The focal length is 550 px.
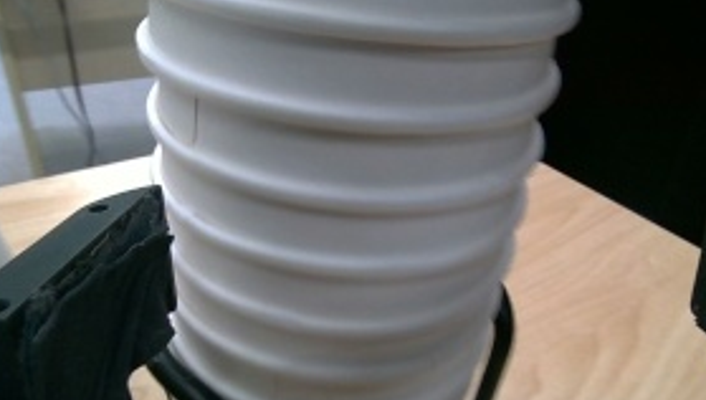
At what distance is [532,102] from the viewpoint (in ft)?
0.324

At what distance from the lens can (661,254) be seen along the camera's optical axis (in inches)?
15.46

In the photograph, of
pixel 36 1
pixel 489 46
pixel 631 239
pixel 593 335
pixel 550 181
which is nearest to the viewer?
pixel 489 46

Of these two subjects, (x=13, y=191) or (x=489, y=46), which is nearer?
(x=489, y=46)

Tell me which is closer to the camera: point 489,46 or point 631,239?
point 489,46

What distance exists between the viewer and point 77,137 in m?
1.762

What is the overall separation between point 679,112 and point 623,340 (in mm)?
859

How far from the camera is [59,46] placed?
1.416 m

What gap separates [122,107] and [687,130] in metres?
1.956

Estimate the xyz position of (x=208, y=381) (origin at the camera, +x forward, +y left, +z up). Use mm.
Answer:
(122, 32, -40)

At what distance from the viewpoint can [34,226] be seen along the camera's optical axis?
1.289 ft

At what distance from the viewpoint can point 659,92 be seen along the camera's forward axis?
102.6cm

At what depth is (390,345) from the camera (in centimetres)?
11.0

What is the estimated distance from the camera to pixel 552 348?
31.2 centimetres

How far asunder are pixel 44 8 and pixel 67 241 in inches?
60.54

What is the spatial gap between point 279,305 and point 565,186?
1.388ft

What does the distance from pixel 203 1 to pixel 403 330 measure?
68mm

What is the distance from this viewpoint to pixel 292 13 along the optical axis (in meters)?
0.079

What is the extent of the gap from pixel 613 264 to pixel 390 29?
358 millimetres

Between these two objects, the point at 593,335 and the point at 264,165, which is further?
the point at 593,335

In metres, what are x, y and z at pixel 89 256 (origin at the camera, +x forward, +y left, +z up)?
(0.073, 0.034, -0.007)

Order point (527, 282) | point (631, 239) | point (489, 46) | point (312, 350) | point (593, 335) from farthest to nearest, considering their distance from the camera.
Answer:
point (631, 239) → point (527, 282) → point (593, 335) → point (312, 350) → point (489, 46)

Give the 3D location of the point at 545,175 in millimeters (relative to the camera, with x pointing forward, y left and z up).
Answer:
(489, -174, 22)
